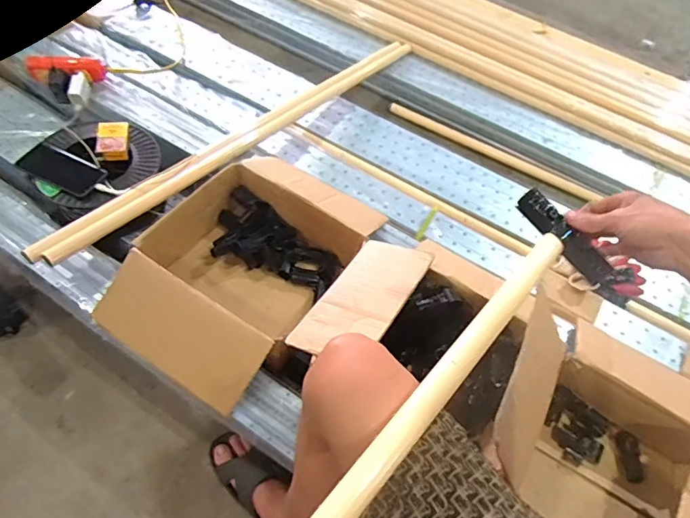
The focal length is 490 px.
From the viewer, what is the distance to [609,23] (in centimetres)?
199.6

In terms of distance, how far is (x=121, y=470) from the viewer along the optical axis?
2.728ft

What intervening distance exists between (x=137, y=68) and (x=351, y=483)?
128.6cm

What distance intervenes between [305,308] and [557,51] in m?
1.19

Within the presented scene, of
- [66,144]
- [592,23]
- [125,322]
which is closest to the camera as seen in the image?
[125,322]

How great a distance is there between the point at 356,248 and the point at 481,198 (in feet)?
1.35

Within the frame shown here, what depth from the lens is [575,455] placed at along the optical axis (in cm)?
83.5

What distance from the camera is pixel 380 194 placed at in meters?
1.16

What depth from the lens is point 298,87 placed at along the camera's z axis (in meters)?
1.30

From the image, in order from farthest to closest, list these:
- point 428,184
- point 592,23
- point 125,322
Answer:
point 592,23 → point 428,184 → point 125,322

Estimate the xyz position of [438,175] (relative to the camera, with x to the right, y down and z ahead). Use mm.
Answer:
(234, -209, 1219)

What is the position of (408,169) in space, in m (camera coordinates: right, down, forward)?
(0.159, -0.225, 1.224)

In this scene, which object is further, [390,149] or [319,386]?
[390,149]

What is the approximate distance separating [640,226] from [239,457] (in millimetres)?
688

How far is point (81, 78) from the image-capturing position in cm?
109.9

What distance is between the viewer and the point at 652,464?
2.790 feet

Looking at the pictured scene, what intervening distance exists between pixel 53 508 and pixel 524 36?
165.9 centimetres

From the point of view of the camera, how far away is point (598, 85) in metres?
1.41

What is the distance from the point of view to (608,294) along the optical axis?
1.06 m

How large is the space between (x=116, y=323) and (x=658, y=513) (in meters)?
0.94

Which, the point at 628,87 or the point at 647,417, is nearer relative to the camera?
the point at 647,417

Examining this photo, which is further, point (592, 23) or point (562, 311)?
point (592, 23)

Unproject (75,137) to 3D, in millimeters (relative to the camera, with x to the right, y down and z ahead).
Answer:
(-550, -249, 998)
